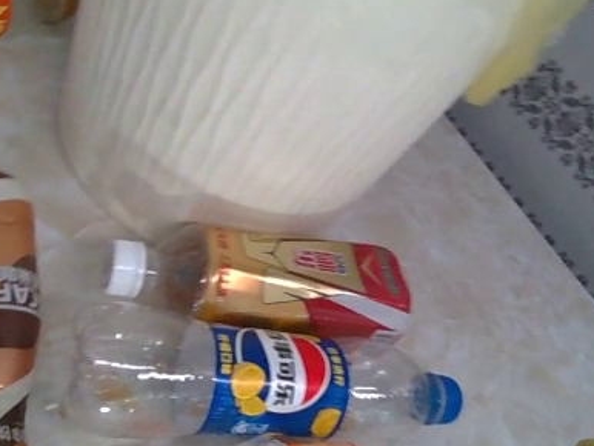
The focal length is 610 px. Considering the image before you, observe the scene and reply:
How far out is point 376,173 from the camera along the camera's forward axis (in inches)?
14.60

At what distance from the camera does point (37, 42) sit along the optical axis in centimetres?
45.7

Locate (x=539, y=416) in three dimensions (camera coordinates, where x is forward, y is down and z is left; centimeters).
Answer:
(46.6, 14.8, -18.5)

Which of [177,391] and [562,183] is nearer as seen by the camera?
[177,391]

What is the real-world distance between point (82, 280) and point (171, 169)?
0.083 m

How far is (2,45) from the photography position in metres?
0.436

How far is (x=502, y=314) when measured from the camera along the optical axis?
0.529 meters

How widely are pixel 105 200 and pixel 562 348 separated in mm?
409

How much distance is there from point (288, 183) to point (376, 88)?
0.078 meters

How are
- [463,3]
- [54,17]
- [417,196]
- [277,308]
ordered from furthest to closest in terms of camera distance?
[417,196]
[54,17]
[277,308]
[463,3]

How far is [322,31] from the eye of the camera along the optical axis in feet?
0.874

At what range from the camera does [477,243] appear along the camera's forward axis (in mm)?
585

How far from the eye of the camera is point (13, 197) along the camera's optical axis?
28.4 centimetres

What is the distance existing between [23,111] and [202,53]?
181mm

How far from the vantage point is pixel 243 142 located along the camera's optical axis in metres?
0.317

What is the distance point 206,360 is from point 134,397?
0.037 meters

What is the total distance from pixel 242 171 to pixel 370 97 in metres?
0.081

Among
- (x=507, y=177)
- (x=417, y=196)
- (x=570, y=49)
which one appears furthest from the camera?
(x=507, y=177)

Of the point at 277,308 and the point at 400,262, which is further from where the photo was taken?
the point at 400,262

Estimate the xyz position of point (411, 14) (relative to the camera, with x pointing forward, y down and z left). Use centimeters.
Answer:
(25.7, -8.6, -4.7)

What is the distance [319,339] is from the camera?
1.092ft

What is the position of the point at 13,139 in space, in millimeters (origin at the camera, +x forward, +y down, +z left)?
(385, -55, 185)

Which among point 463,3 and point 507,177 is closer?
point 463,3
